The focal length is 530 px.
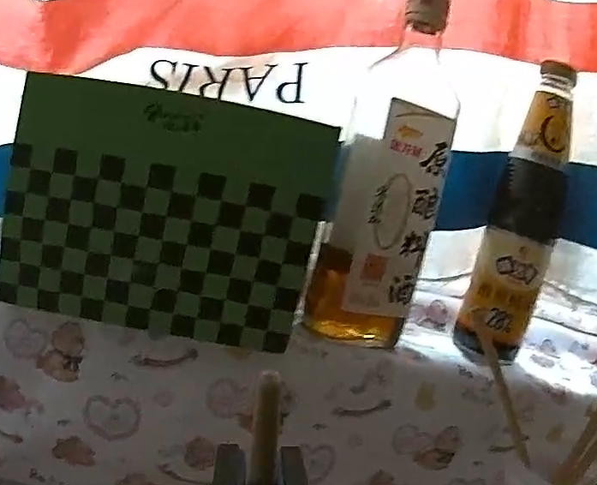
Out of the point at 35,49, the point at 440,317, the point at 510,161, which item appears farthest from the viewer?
the point at 440,317

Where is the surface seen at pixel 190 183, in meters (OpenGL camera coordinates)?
(-0.055, 0.031, -0.270)

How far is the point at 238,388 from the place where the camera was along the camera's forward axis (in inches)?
12.22

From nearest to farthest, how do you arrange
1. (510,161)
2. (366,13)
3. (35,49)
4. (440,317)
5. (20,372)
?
(20,372), (35,49), (366,13), (510,161), (440,317)

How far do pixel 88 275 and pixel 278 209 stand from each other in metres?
0.109

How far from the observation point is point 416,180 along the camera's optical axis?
0.331 m

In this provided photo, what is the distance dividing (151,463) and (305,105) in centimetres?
27.0

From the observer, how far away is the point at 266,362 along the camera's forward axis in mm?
314

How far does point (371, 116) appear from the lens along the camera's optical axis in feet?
1.067

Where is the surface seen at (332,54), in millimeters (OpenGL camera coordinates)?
(26, 138, -368)

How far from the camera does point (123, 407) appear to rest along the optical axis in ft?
0.975

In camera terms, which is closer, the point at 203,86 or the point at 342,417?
the point at 342,417

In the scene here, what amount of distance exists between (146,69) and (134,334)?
0.206 m

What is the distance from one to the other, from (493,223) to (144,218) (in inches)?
10.36

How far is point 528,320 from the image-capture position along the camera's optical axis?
0.389 metres

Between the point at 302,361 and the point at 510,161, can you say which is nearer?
the point at 302,361

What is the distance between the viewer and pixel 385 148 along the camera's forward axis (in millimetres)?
318

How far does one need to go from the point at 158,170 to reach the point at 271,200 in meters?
0.061

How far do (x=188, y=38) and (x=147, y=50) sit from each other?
31 millimetres

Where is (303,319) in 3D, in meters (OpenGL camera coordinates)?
(0.004, -0.051, -0.350)

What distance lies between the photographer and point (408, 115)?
0.319 meters

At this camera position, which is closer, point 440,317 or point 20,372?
point 20,372

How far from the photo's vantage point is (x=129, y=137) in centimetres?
26.0
